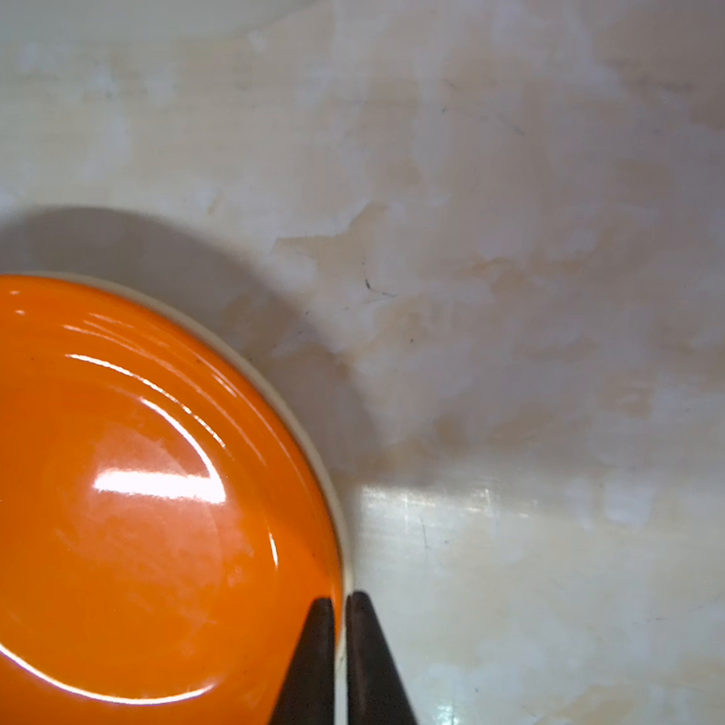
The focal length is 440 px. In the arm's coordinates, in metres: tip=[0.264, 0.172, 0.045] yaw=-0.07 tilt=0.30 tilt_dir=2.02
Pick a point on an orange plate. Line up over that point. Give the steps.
Orange plate: pixel (68, 546)
Going straight down, the gripper lands at: (344, 572)
Error right in the image: about -0.082 m
Error up in the image: about -0.004 m
Image right, in the arm's axes = (cos(yaw), sin(yaw)) = (cos(-0.07), sin(-0.07)) = (0.998, -0.070)
Image up, in the arm's axes = (-sin(yaw), cos(yaw)) = (0.070, 0.998)
Move = error right * image right + error up * image up = -0.082 * (0.998, -0.070) + (-0.004) * (0.070, 0.998) = (-0.082, 0.002) m
Target = tip + move = (0.264, 0.172) + (-0.082, 0.002) = (0.182, 0.174) m
Distance to move = sqrt((-0.082)^2 + 0.002^2) = 0.082 m
Already lined up (within 0.02 m)? 0.082 >= 0.02, so no
